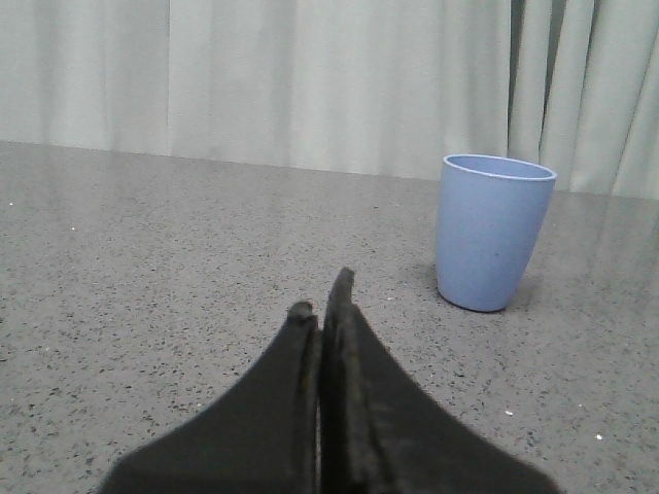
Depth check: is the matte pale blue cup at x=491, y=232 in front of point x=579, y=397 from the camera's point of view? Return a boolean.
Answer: False
